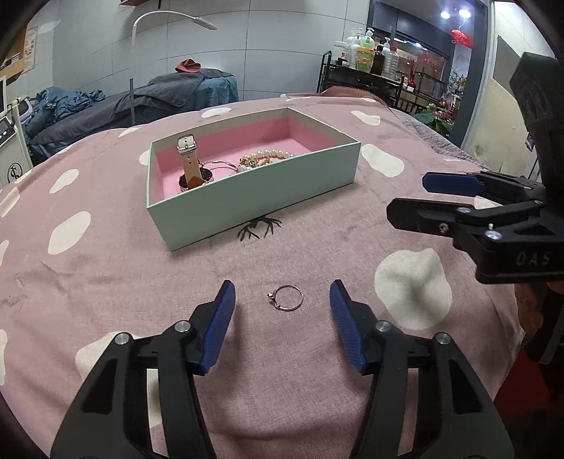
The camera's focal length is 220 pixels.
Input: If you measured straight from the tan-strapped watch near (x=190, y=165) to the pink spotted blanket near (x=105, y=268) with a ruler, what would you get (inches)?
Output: 5.0 inches.
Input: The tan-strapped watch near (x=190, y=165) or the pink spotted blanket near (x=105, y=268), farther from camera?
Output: The tan-strapped watch.
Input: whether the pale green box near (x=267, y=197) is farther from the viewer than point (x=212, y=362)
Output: Yes.
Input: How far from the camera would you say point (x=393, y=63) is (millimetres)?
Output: 665 millimetres.
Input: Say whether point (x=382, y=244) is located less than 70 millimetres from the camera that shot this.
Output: No.
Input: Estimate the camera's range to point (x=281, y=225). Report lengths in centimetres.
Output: 18.2 centimetres.
